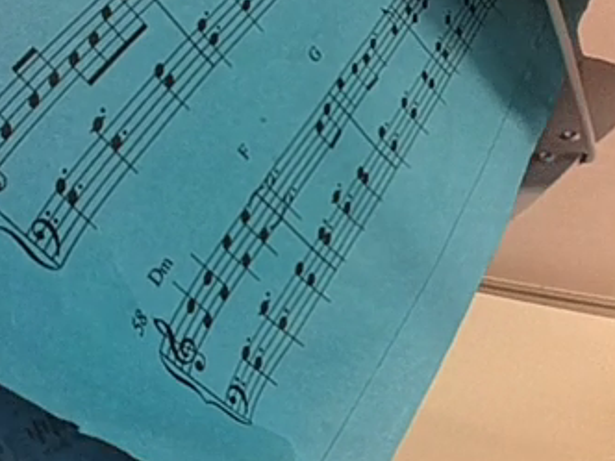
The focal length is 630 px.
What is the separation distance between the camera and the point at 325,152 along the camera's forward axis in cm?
11.3

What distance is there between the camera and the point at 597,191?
0.658 m

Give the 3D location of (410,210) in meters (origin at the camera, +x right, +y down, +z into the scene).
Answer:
(0.020, -0.004, 0.123)

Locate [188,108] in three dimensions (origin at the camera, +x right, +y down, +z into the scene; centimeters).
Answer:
(-1.9, -1.9, 9.7)

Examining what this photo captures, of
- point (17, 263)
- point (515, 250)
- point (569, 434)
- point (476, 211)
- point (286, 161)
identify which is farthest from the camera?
point (515, 250)

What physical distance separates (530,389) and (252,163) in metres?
0.606

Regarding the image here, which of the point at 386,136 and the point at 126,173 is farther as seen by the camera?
the point at 386,136

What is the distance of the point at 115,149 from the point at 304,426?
0.055 meters

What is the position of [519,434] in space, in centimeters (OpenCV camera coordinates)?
(21.1, 20.6, 58.6)

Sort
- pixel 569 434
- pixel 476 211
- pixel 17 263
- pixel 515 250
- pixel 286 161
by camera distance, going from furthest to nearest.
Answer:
pixel 515 250, pixel 569 434, pixel 476 211, pixel 286 161, pixel 17 263

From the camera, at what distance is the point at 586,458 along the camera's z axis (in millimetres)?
545

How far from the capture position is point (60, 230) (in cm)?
8.4

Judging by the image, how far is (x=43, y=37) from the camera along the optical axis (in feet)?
0.272

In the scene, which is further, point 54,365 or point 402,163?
point 402,163

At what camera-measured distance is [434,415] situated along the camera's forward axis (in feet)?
2.064

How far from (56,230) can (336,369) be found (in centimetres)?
5.3

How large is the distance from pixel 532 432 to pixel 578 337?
14.2 cm

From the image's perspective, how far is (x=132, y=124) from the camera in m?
0.091

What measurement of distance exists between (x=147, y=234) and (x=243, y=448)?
0.036 m

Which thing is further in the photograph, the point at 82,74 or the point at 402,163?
the point at 402,163

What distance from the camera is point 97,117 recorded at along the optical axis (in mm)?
88

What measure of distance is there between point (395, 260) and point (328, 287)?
0.017 m

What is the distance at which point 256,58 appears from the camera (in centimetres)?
10.6
